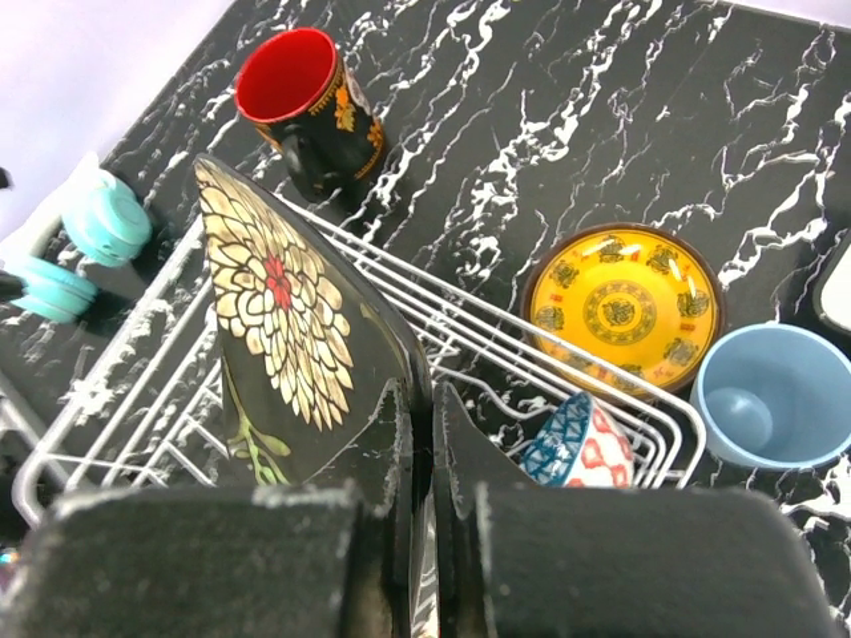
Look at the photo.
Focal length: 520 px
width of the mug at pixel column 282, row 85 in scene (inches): 3.9
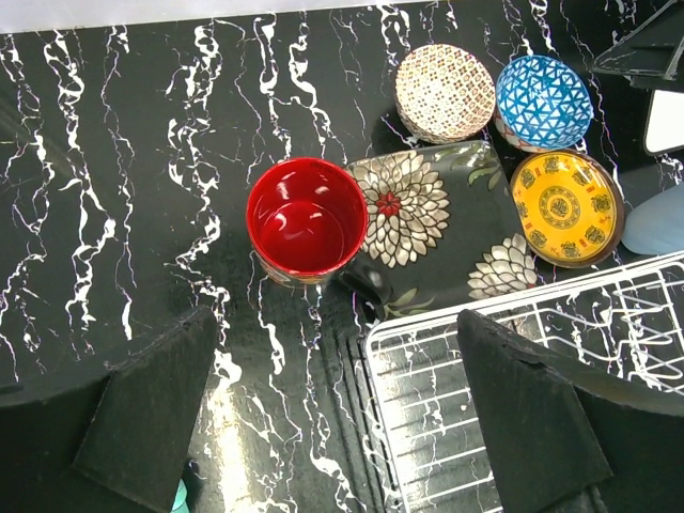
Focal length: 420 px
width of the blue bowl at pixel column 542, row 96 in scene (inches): 4.0
